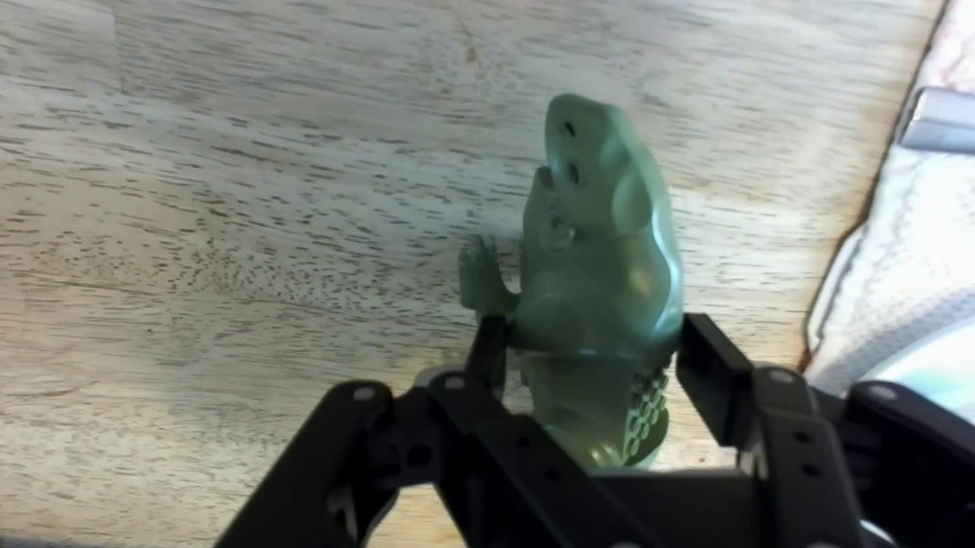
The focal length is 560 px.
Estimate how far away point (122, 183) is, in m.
0.179
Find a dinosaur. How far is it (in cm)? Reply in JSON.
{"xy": [601, 251], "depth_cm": 14.2}
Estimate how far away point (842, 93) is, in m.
0.180
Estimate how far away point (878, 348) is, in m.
0.216
